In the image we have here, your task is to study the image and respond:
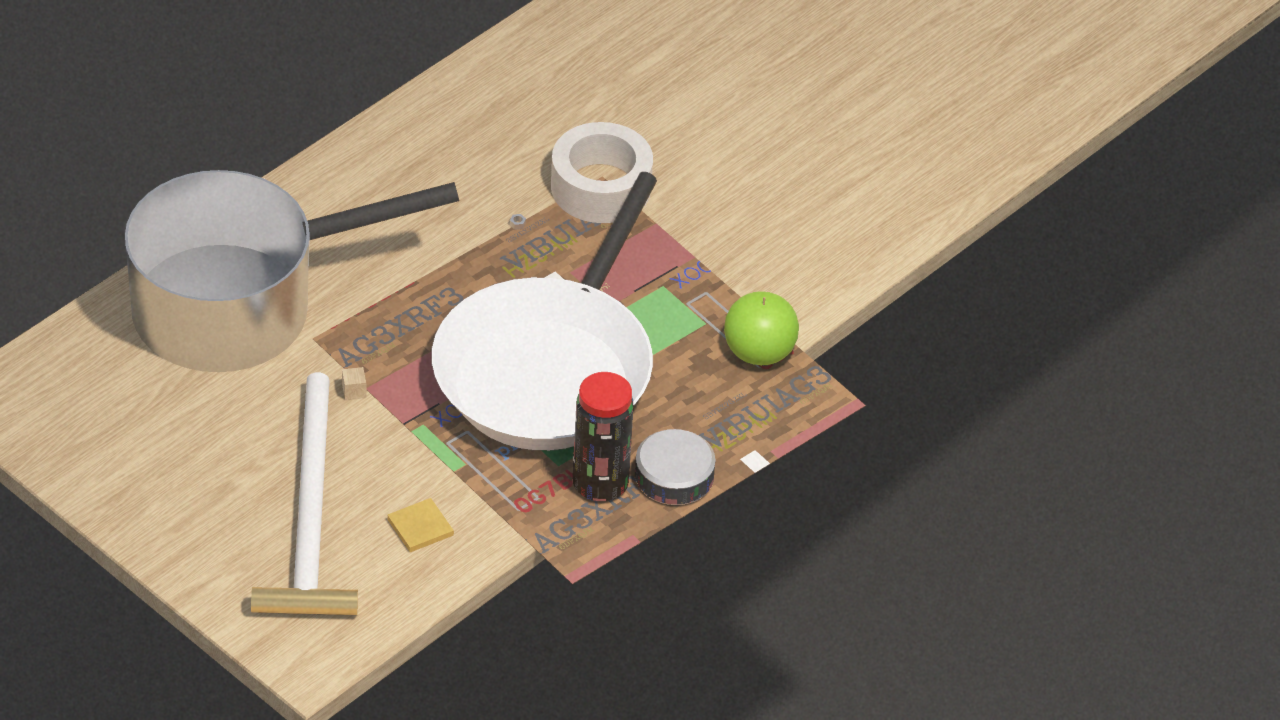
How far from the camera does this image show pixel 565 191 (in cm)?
533.8

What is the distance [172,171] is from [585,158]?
46.35 inches

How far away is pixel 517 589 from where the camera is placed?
594.8cm

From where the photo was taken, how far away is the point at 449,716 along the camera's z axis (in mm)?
5804

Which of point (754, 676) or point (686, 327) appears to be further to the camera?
point (754, 676)

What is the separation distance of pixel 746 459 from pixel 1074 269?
1366mm

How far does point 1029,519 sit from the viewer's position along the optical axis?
19.900ft

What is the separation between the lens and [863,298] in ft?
17.349

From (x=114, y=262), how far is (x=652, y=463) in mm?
1460

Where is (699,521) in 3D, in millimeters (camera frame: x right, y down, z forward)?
(76, 206, 6039)

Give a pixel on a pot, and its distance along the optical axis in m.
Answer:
(232, 265), 5.276 m

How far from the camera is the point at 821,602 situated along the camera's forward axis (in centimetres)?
595.5

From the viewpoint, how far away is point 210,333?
16.807 ft

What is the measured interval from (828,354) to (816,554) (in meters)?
0.350

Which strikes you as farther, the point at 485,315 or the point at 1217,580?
the point at 1217,580

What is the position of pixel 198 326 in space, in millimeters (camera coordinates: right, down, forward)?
(-476, -36, 5116)

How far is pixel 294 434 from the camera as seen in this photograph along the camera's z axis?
511.2 cm

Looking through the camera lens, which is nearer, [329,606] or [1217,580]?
[329,606]
